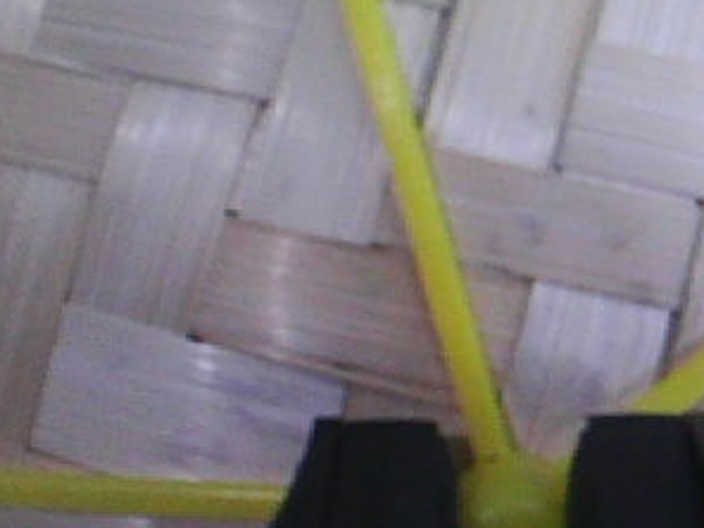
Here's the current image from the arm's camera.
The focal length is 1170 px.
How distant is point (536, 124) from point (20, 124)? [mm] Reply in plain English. Best guess: 60 millimeters.
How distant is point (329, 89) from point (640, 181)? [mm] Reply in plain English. Best guess: 37 millimeters.
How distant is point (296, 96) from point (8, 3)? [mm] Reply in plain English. Best guess: 37 millimeters.
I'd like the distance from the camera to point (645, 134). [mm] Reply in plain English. It's about 131 millimeters away.
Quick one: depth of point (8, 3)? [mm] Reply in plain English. Around 144 millimeters.
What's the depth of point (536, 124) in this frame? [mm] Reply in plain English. Close to 131 millimeters.
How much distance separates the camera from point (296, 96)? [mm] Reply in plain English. Looks like 135 millimeters.
